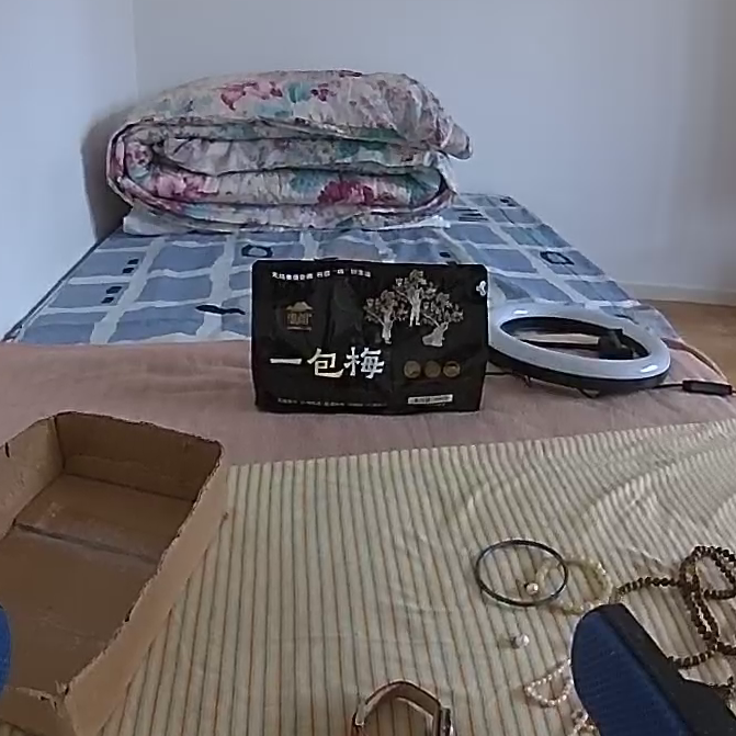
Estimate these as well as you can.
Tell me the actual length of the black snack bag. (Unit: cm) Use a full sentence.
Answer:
The longest visible dimension of the black snack bag is 23.5 centimeters.
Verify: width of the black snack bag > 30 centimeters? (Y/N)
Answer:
N
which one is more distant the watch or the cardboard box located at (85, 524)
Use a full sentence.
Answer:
Measured from the camera, the farther of the watch and the cardboard box located at (85, 524) is the cardboard box.
